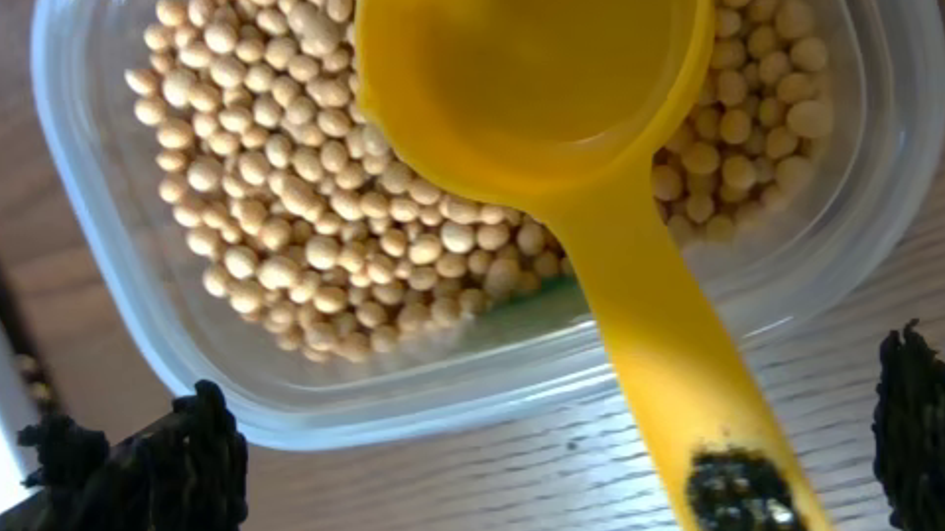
How far does the arm still need to advance before the fingertips are even with the yellow scoop? Answer: 0.057 m
Hey, is the hand aimed at the yellow scoop to within about 0.022 m? Answer: No
